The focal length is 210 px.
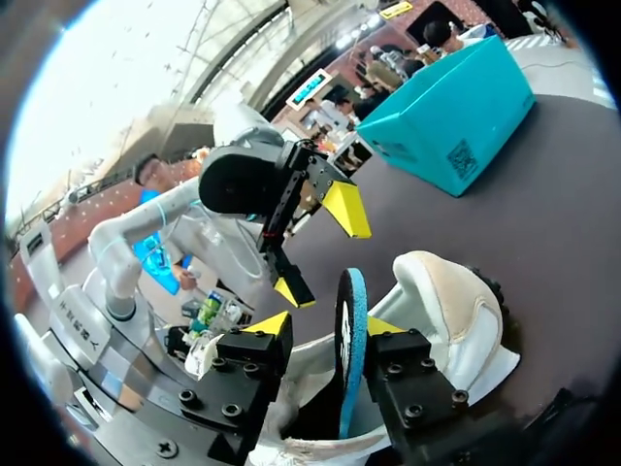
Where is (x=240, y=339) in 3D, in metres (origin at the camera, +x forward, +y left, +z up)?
(0.081, 0.039, -0.047)

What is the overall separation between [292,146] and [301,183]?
0.042 meters

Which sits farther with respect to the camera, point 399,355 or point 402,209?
point 402,209

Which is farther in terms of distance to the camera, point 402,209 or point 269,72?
point 269,72

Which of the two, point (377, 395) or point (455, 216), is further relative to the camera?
point (455, 216)

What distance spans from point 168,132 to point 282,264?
242.73 inches

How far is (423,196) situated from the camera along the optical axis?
0.316 metres

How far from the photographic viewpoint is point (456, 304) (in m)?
0.068

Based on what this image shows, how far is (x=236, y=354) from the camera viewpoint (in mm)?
74

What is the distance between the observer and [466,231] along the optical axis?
0.200 metres

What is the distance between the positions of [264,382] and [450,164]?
0.941ft

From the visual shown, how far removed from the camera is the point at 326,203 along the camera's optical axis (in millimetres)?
143

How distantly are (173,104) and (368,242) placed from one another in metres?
6.038

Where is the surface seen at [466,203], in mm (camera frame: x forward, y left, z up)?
(224, -190, 48)

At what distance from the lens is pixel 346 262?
38.9cm

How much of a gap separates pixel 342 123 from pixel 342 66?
4.137 meters

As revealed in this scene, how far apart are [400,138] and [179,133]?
6.324m

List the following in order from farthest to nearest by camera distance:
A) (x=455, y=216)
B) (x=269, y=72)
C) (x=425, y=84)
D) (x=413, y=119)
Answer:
(x=269, y=72)
(x=425, y=84)
(x=455, y=216)
(x=413, y=119)

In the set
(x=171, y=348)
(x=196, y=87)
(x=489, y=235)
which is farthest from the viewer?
(x=196, y=87)

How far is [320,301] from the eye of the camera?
37.1cm

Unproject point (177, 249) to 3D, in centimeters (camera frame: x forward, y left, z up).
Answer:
(86.6, 76.9, -5.8)

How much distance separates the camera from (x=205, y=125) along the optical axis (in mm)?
4726

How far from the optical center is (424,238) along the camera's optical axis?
10.13 inches
